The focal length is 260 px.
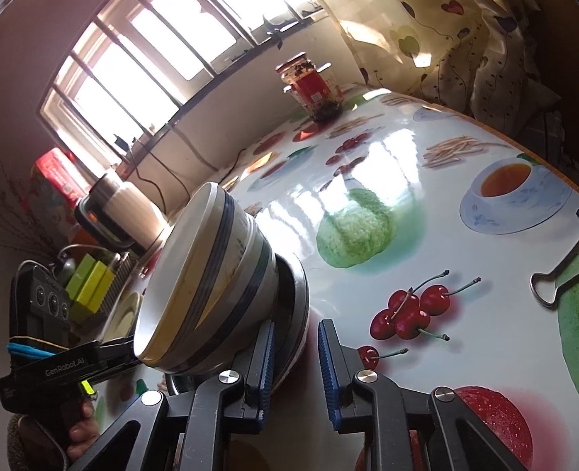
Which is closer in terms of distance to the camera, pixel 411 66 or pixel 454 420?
pixel 454 420

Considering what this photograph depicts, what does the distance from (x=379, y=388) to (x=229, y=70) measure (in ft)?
2.437

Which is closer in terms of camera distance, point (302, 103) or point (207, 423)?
point (207, 423)

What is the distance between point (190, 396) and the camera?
66 millimetres

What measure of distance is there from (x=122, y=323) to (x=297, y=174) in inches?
14.19

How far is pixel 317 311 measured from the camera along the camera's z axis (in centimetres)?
16.4

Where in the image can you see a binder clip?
[560, 278]

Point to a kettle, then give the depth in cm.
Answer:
(128, 212), 52.5 cm

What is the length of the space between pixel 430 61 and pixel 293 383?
1.867 feet

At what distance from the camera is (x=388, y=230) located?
17.3 centimetres

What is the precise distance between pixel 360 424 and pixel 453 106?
542 millimetres

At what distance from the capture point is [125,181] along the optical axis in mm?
731

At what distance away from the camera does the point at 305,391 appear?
126 millimetres

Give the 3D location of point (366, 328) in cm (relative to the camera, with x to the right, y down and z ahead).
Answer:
(4.4, 5.2, 13.3)

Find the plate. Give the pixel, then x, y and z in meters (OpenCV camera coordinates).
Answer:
[294,295], at (0.003, 0.031, 0.132)

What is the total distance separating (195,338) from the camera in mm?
89

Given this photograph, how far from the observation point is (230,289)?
9.6cm

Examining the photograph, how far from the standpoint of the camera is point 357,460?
0.266ft

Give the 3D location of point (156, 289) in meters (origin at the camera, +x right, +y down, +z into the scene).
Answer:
(-0.097, 0.037, 0.163)

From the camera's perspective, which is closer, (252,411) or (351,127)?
(252,411)
